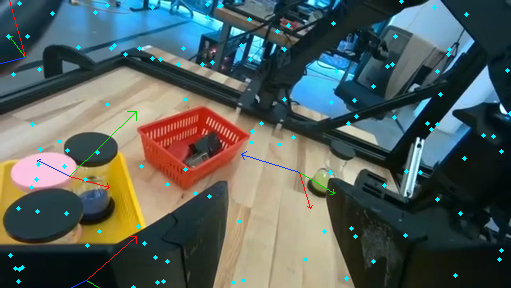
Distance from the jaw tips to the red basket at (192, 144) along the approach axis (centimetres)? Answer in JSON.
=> {"estimate_cm": 31.1}
